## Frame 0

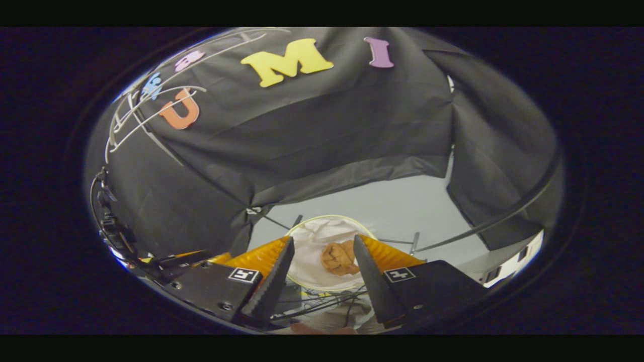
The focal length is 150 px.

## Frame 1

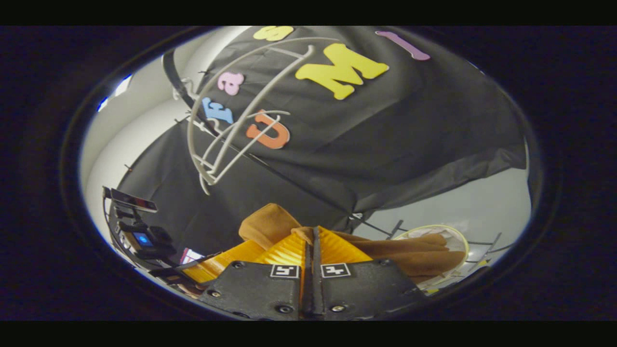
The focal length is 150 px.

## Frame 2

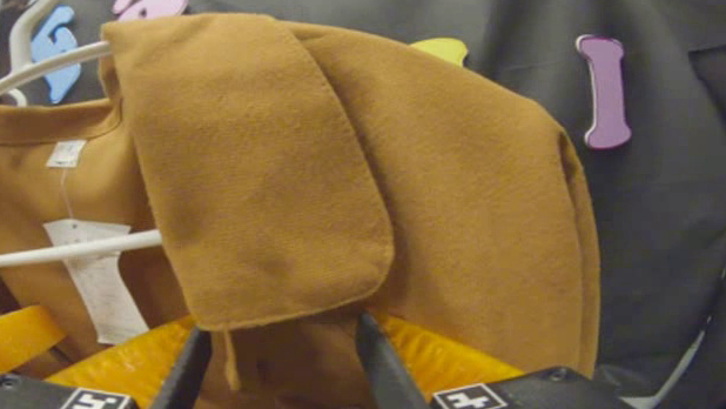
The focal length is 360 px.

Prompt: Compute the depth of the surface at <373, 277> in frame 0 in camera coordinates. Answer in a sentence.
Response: Its depth is about 84 millimetres.

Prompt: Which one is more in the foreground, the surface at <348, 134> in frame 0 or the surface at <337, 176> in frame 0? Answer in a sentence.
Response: Pretty sure it's the surface at <348, 134> in frame 0.

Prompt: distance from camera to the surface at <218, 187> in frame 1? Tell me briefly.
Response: 963 millimetres.

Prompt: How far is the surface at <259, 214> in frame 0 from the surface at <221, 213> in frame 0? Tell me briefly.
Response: About 326 millimetres.

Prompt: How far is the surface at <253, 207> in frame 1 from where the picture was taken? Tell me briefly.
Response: 1055 millimetres.

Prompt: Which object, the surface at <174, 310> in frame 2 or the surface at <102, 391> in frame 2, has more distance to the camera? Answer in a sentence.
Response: The more distant is the surface at <174, 310> in frame 2.

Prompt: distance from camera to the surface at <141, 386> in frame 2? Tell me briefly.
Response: 73 millimetres from the camera.

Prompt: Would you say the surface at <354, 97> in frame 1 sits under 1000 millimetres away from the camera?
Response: yes

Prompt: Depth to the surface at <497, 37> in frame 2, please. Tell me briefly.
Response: Somewhere near 531 millimetres.

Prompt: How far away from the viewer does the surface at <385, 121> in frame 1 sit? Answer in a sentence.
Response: I'd say 592 millimetres.

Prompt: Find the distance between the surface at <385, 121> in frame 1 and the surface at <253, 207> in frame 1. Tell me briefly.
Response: Approximately 1094 millimetres.

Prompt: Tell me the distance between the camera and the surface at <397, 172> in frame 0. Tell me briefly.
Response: Approximately 975 millimetres.

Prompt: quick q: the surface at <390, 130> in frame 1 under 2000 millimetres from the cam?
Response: yes

